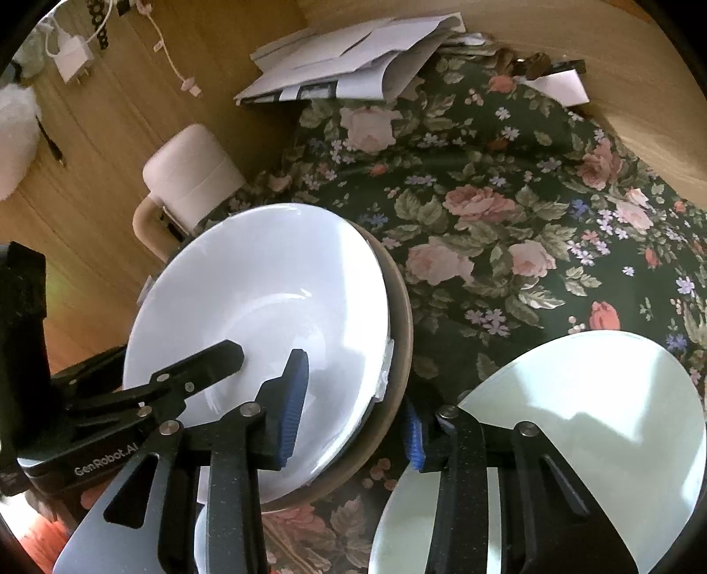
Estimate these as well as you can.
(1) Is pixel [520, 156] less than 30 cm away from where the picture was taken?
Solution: yes
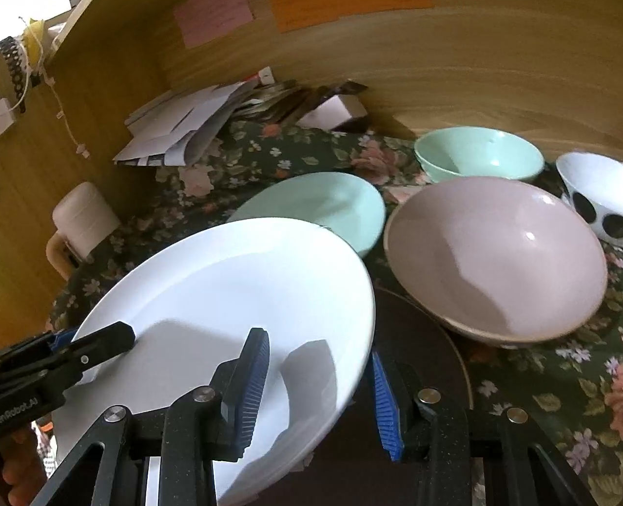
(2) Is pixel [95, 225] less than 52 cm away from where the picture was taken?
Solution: yes
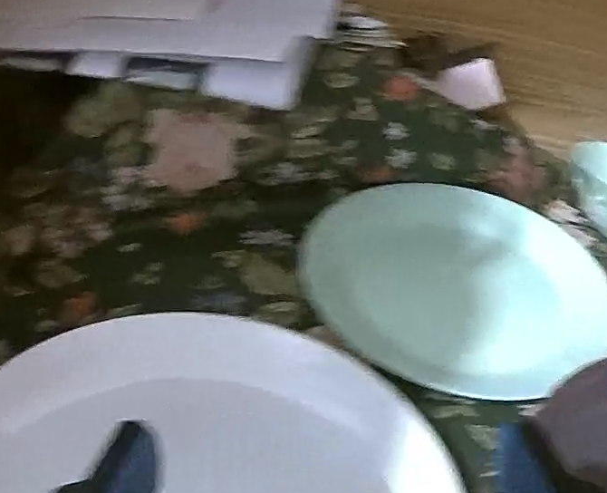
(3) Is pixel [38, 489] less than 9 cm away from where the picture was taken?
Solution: no
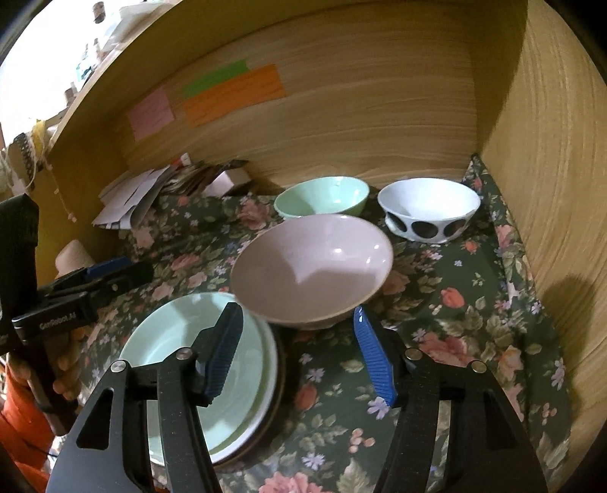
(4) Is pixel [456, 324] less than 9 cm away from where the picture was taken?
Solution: no
